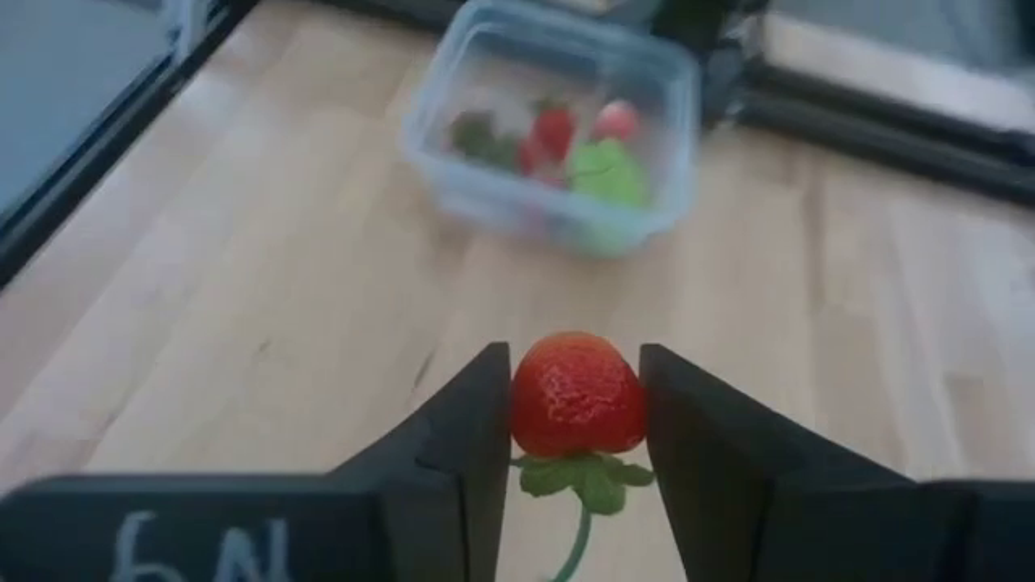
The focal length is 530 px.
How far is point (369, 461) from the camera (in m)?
0.062
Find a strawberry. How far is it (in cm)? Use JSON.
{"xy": [555, 120], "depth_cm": 39.0}
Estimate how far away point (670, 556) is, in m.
0.273
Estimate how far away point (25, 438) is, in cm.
25.1
